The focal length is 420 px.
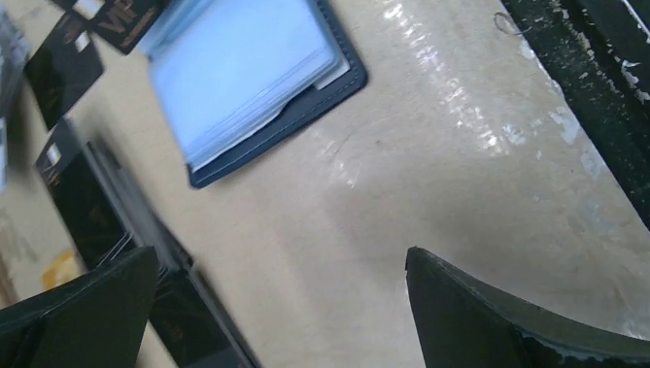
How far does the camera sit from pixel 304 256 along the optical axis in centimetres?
19.9

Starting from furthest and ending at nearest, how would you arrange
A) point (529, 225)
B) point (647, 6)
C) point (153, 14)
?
point (153, 14), point (529, 225), point (647, 6)

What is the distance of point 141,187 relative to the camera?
0.250 m

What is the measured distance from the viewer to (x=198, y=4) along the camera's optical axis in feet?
0.651

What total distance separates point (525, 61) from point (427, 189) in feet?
0.185

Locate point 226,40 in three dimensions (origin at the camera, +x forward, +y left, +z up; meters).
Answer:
(0.190, 0.045, 0.066)

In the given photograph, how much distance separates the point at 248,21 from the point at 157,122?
89 millimetres

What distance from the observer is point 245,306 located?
22.2cm

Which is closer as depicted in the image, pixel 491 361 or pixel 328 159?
pixel 491 361

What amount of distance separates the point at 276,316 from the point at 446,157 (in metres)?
0.117

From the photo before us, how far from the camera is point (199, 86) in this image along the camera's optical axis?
200mm

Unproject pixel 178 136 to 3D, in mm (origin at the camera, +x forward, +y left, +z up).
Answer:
(210, 75, 24)

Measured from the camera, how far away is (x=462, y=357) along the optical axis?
99 millimetres

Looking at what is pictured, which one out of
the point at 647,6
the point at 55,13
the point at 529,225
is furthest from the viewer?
the point at 55,13

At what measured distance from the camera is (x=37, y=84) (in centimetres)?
29.2

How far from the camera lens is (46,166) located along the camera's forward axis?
0.257m

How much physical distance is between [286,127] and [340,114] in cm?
2.5

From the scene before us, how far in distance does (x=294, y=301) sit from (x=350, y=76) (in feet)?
0.362

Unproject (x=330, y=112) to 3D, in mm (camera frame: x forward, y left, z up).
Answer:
(183, -2, 31)

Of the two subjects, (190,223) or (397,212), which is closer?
(397,212)

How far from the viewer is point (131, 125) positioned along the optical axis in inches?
9.76

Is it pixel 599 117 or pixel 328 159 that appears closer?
pixel 599 117

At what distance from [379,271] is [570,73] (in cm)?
10.2
